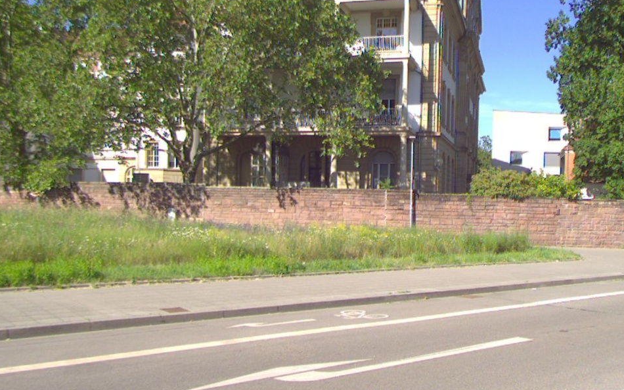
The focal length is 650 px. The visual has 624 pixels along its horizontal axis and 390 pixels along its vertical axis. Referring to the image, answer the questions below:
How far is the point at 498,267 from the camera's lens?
17138mm

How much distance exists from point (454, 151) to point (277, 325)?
43572mm

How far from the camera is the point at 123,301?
404 inches

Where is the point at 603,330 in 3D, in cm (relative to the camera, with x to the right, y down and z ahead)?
(405, 181, 878)

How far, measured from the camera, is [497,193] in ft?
96.9

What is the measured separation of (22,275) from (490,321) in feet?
25.3

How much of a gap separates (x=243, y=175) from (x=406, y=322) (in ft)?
124

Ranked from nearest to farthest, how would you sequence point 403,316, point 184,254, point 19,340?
point 19,340, point 403,316, point 184,254

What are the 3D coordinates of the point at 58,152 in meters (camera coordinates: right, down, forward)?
(-13.45, -2.14, 35.67)

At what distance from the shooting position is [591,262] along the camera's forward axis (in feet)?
65.4

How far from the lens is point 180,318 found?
9.55 metres

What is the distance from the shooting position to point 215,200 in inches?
1277

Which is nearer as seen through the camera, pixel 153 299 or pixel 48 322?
pixel 48 322

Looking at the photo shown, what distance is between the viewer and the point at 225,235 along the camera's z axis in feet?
57.7

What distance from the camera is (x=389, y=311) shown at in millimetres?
10616

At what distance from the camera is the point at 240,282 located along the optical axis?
42.0ft

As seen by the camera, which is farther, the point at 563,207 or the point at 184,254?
the point at 563,207

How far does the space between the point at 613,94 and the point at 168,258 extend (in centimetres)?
3282

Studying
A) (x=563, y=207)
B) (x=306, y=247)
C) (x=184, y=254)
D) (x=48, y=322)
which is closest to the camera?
(x=48, y=322)

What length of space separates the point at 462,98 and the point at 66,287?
149 ft

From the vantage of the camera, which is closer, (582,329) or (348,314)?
(582,329)

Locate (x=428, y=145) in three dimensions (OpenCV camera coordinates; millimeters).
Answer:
(7592, -3064, 42001)

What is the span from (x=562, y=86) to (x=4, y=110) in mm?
31458
